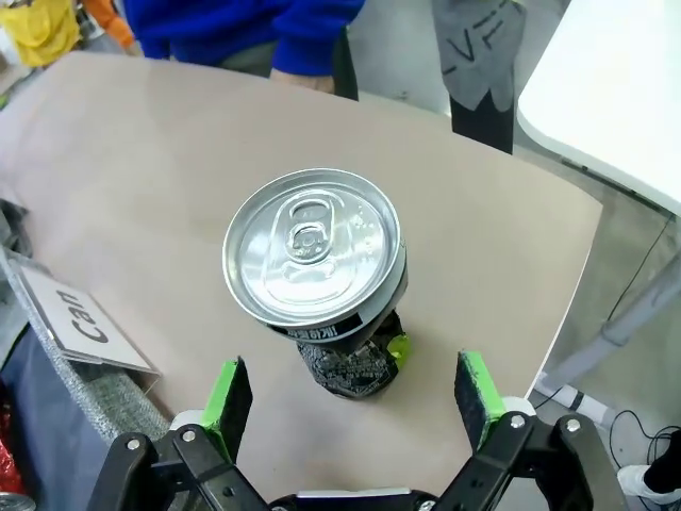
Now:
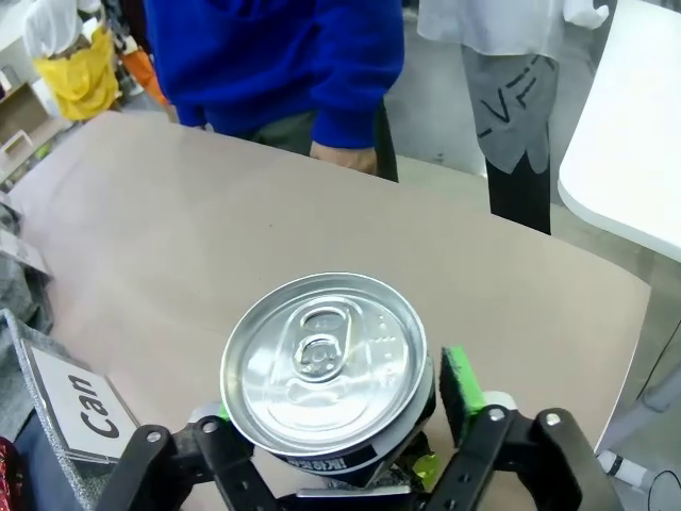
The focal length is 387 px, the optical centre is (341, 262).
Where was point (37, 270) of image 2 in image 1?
[13, 205]
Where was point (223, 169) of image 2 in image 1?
[197, 95]
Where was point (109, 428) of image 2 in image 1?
[98, 334]
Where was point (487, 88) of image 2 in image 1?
[454, 28]
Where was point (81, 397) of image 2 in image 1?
[70, 308]
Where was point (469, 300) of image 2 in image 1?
[434, 204]
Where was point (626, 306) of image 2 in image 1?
[579, 217]
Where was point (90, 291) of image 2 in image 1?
[69, 217]
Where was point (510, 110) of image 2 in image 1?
[475, 50]
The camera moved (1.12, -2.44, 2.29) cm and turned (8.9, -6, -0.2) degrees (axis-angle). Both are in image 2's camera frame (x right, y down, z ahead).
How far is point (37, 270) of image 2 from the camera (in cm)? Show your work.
In image 1: (13, 205)
Lens distortion: too large to triangulate
Depth by eye ≈ 38.3 cm
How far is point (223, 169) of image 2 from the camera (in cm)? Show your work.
In image 1: (197, 95)
Lens distortion: too large to triangulate
Depth by eye ≈ 43.6 cm
